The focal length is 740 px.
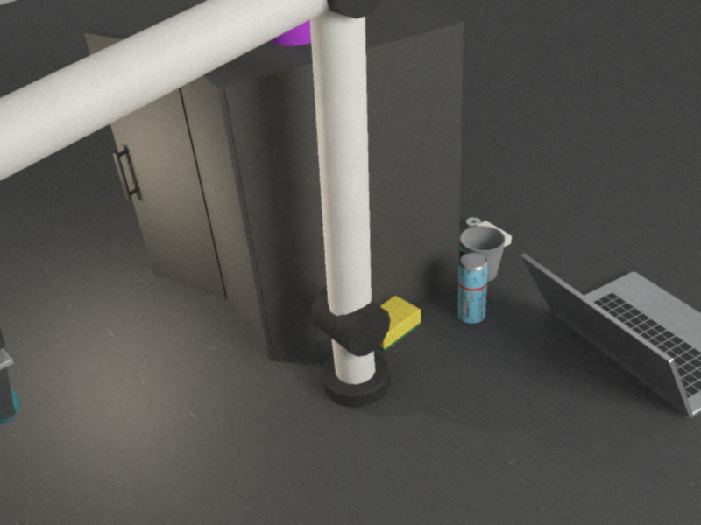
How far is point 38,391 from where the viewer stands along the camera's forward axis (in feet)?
4.417

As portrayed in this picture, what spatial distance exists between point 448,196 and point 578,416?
452mm

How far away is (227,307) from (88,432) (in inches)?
14.59

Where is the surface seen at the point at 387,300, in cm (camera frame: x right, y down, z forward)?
(7.2, 7.4, 143.6)

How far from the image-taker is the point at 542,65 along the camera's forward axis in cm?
238.4

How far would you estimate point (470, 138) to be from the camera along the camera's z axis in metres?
2.014

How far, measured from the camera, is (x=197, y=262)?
4.919 ft

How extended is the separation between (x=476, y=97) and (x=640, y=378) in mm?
1202

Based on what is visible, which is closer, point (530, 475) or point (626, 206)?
point (530, 475)

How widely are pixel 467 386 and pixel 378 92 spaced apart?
522 mm

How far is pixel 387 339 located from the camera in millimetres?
1354

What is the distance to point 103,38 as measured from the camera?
4.186ft

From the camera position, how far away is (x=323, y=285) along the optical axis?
1334mm

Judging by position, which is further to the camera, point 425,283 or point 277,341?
point 425,283

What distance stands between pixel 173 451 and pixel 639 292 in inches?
35.86

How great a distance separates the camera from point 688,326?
1.342 m

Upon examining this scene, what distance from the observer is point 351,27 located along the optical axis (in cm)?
91.4

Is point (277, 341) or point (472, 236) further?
point (472, 236)

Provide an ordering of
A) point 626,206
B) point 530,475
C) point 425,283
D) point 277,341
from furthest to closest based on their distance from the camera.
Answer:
point 626,206 → point 425,283 → point 277,341 → point 530,475

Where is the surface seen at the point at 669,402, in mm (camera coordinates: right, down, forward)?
(522, 228, 1207)

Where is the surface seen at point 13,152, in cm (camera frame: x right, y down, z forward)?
(-32.1, -10.5, 70.4)

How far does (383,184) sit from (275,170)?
21.3cm

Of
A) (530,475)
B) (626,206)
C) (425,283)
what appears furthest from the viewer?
(626,206)
